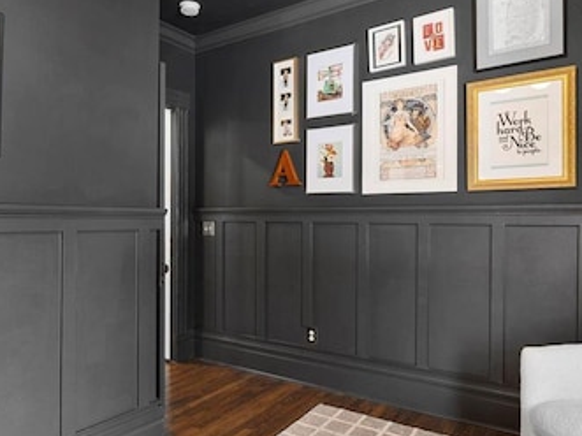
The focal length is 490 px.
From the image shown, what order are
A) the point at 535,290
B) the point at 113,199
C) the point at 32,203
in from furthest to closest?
the point at 535,290 → the point at 113,199 → the point at 32,203

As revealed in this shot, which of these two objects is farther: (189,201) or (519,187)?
(189,201)

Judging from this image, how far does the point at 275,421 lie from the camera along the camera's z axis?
295 cm

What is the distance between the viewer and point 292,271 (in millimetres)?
3779

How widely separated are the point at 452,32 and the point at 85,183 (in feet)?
7.83

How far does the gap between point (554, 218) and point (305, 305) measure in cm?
175

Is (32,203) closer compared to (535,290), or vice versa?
(32,203)

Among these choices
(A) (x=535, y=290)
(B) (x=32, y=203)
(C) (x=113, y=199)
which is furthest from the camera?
(A) (x=535, y=290)

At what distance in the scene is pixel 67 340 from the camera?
212 cm

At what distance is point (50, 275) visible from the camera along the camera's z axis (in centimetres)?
205

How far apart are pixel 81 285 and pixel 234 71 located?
2526 mm

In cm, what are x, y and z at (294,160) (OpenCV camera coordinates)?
(1, -44, 381)

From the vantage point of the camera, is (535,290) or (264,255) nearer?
(535,290)

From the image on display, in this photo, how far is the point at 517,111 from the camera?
2947 mm

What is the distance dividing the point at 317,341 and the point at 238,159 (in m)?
1.64

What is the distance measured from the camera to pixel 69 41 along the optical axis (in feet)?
7.18

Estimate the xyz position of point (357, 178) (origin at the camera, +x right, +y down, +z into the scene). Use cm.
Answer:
(46, -28, 353)

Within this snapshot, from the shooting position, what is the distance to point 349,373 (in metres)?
3.47

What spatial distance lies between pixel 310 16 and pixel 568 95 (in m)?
1.85

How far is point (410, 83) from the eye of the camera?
3.31 m

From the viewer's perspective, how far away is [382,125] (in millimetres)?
3413

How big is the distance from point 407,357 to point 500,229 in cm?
102

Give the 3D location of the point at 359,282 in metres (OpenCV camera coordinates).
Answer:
(0.47, 0.46, 3.48)
